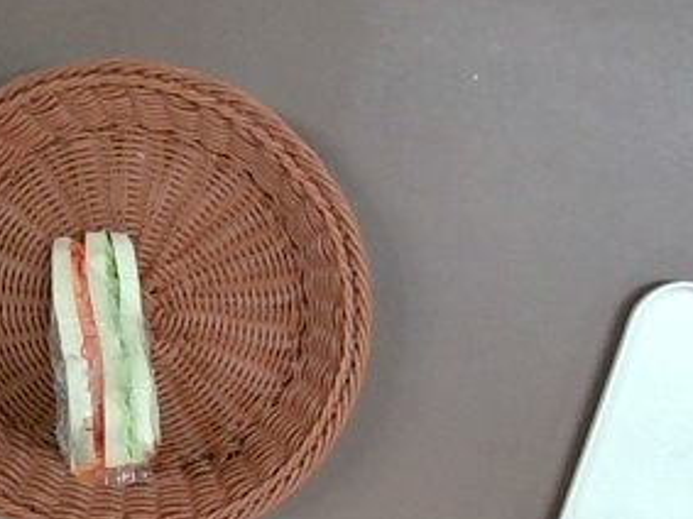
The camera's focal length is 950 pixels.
**Depth to pixel (268, 246), please. Answer in a sentence.**
It's about 58.7 centimetres away.

**I'd like the distance from the camera to pixel (686, 150). Tell me briefly.**
Depth: 61.4 centimetres.

**Where along the depth axis is pixel (510, 290), counting from the camera? Tell me briefly.**
Close to 61.6 centimetres.

**Please give distance of pixel (131, 157) from pixel (686, 150). Tell me briefly.**
Around 34.4 centimetres.

**How far would I have to move to get from pixel (510, 290) to pixel (633, 55) in a straight line? Tell me briefly.**
approx 16.1 centimetres

